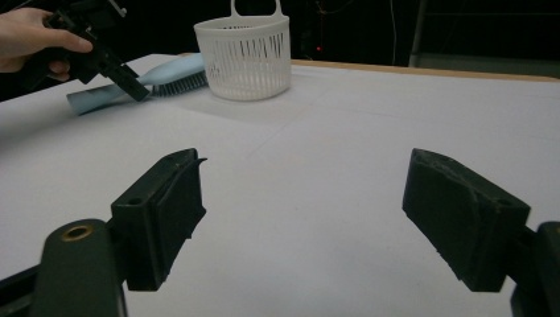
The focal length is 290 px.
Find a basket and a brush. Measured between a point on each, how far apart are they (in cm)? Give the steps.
Basket: at (243, 42), depth ≈ 34.2 cm
Brush: at (176, 77), depth ≈ 42.9 cm
Offset across the image ≈ 11.3 cm
Depth offset = 42.9 − 34.2 = 8.7 cm
Total distance = √(offset across the image² + depth offset²) = √(11.3² + 8.7²) = 14.3 cm
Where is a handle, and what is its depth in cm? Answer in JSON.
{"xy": [86, 101], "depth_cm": 40.7}
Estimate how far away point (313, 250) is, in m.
0.181
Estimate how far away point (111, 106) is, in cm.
42.3
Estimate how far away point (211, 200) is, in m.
0.230
